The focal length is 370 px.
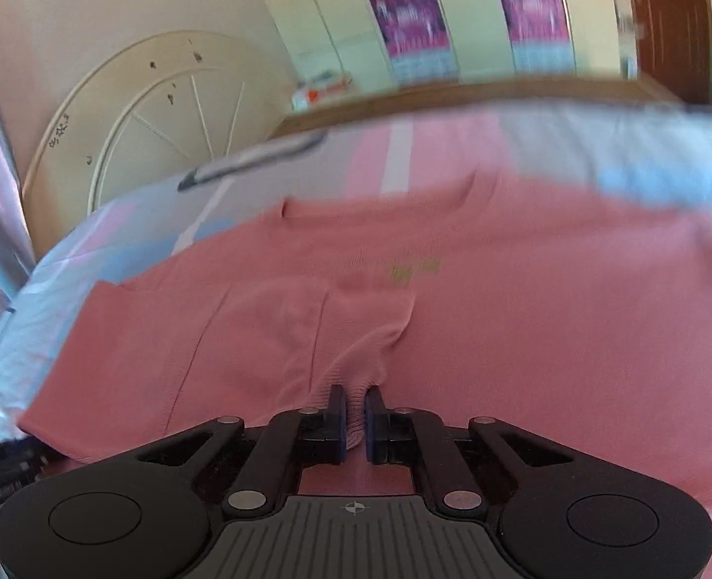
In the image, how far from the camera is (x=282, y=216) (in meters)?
0.322

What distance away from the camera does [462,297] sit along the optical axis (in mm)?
198

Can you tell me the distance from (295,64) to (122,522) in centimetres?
255.7

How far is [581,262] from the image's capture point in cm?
18.5

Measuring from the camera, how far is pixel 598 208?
0.209m

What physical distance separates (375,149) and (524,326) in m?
0.269

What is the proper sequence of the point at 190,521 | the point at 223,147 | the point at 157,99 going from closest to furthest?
1. the point at 190,521
2. the point at 157,99
3. the point at 223,147

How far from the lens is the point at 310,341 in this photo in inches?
7.16

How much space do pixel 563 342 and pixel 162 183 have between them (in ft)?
2.105

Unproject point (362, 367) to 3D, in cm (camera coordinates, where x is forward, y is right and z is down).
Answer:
(16.2, 0.3, 3.5)

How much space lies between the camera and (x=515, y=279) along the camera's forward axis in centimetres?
19.4

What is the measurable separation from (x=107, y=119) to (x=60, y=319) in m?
0.868

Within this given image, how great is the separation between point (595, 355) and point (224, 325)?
0.690 feet

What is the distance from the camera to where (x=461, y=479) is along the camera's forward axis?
0.201ft

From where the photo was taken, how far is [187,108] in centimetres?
121.1

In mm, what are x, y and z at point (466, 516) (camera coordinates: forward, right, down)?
(52, 19, 39)

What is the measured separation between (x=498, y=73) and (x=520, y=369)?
7.568 feet

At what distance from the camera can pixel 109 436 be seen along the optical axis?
0.590 feet

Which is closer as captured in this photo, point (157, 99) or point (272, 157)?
point (272, 157)

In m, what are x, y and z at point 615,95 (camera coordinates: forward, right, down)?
(1.071, 1.071, -0.824)

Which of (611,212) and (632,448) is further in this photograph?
(611,212)

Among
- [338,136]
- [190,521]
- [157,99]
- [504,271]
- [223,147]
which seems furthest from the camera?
[223,147]

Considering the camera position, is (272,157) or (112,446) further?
(272,157)
